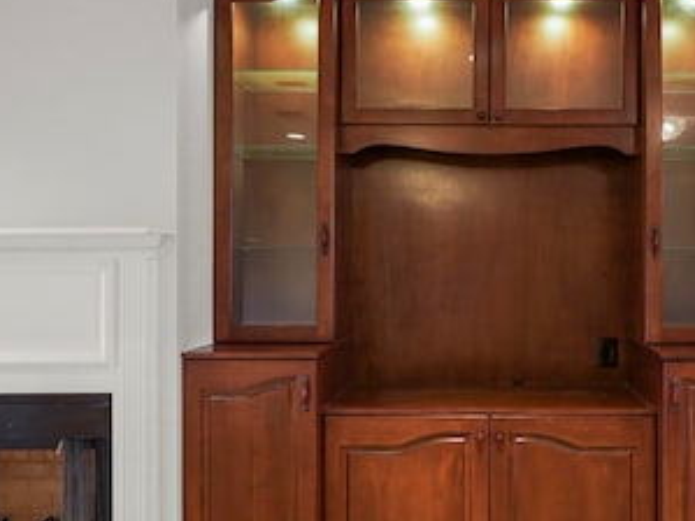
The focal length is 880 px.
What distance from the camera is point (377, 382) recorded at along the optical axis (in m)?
3.85

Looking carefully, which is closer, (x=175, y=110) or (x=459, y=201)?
(x=175, y=110)

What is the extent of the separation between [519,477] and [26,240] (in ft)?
6.12

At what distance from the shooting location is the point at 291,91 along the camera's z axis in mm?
3453

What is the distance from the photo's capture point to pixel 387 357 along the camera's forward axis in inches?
152

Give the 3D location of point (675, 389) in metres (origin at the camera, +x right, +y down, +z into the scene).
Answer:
(1.16, 0.46, 2.98)

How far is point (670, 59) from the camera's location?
10.6ft

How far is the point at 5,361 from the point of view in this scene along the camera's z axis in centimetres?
317

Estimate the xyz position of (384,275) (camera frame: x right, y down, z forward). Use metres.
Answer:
(0.17, 0.07, 3.86)

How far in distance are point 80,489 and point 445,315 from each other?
5.10 feet

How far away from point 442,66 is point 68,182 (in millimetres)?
1419

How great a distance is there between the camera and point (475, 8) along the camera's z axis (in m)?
3.39

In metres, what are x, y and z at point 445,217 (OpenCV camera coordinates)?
(0.43, -0.19, 3.82)

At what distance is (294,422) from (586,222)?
1.52m

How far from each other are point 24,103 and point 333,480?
1.69 metres

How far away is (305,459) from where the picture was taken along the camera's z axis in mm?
3162

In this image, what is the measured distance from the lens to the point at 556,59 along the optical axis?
337cm

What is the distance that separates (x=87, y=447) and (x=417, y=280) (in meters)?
1.45

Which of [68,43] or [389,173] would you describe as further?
[389,173]

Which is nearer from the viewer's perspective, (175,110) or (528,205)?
(175,110)

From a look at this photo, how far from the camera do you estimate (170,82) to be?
316cm
